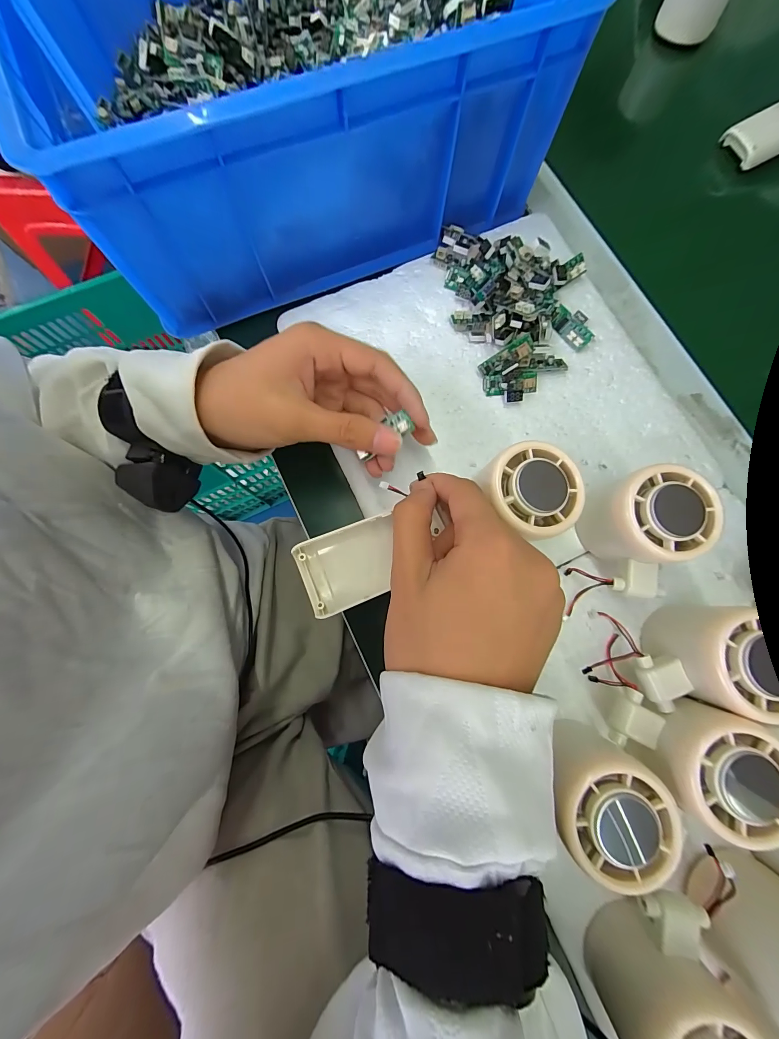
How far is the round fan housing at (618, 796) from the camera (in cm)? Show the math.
Endpoints: (553, 761), (682, 857)
True size ~ 8.7 cm
Apparent size = sqrt((682 - 553)**2 + (857 - 761)**2) = 161 px
Focal length ~ 350 px
Distance = focal length * true size / apparent size = 350 * 8.7 / 161 = 18.9 cm
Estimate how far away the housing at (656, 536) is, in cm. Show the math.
Endpoints: (600, 563), (707, 481)
True size ~ 8.4 cm
Apparent size = sqrt((707 - 600)**2 + (563 - 481)**2) = 135 px
Distance = focal length * true size / apparent size = 350 * 8.4 / 135 = 21.8 cm
